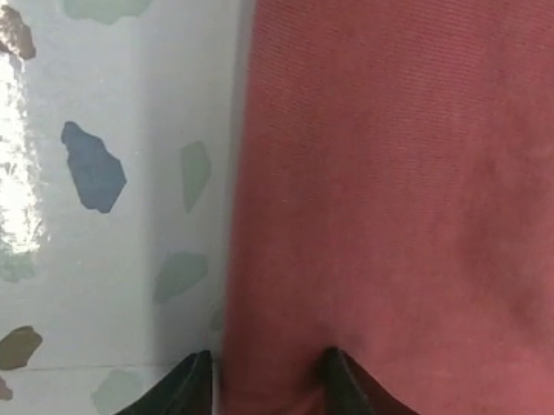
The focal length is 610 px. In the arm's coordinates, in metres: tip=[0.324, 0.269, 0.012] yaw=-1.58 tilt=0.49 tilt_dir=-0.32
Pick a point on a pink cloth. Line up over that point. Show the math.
Pink cloth: at (494, 186)
Going straight down, the gripper lands at: (263, 365)
Offset right in the image ≈ 0.054 m
Offset up in the image ≈ 0.043 m
Image right, in the arm's axes = (cos(yaw), sin(yaw)) = (cos(-1.58), sin(-1.58)) = (-0.009, -1.000)
Image up, in the arm's axes = (-sin(yaw), cos(yaw)) = (1.000, -0.009)
Move = offset right × image right + offset up × image up = 0.054 × (-0.009, -1.000) + 0.043 × (1.000, -0.009) = (0.043, -0.054) m
Goal = tip + move = (0.324, 0.269) + (0.043, -0.054) = (0.367, 0.215) m
Distance to move = √(0.043² + (-0.054)²) = 0.069 m
Lined up before moving (within 0.02 m)? 0.069 ≥ 0.02, so no
